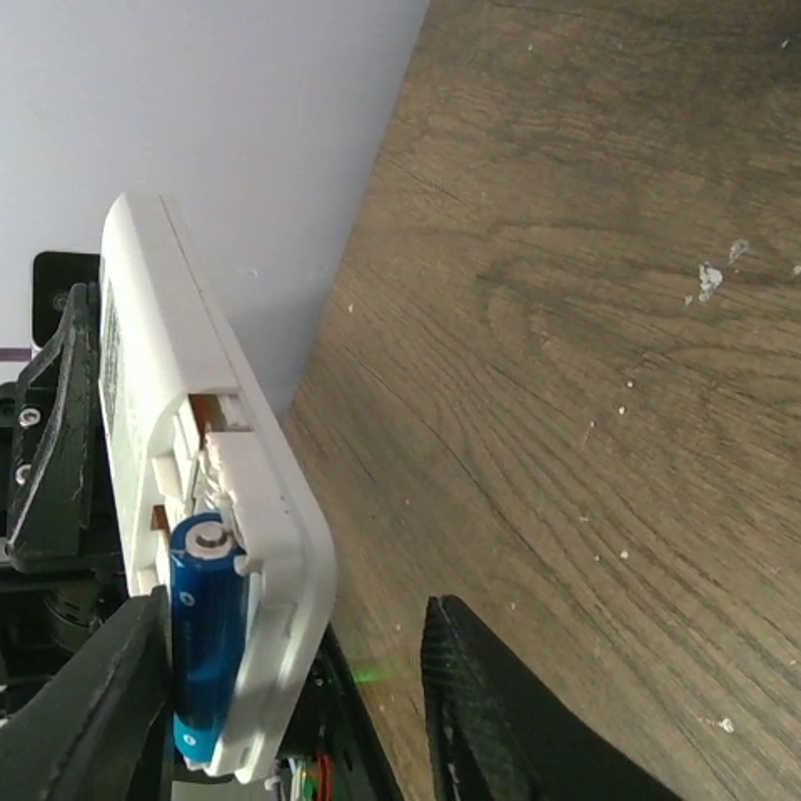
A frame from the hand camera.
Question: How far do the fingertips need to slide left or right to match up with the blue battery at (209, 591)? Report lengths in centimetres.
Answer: left by 1.4 cm

